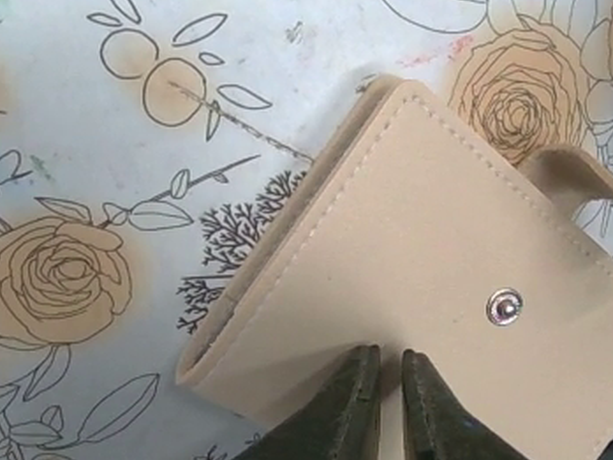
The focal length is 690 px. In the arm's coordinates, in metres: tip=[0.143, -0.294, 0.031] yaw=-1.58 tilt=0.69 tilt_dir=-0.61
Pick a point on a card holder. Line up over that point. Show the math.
Card holder: pixel (428, 277)
Where the gripper would land: (383, 361)
Offset right in the image ≈ 0.011 m
Offset up in the image ≈ 0.018 m
Image right, in the arm's axes = (cos(yaw), sin(yaw)) = (cos(-1.58), sin(-1.58)) = (-0.009, -1.000)
Image up, in the arm's axes = (-sin(yaw), cos(yaw)) = (1.000, -0.009)
Move = offset right · image right + offset up · image up = 0.011 · (-0.009, -1.000) + 0.018 · (1.000, -0.009) = (0.018, -0.011) m
New position = tip + move = (0.143, -0.294) + (0.018, -0.011) = (0.161, -0.305) m
Distance to move = √(0.018² + (-0.011)²) = 0.021 m
Already lined up (within 0.02 m)? 0.021 ≥ 0.02, so no
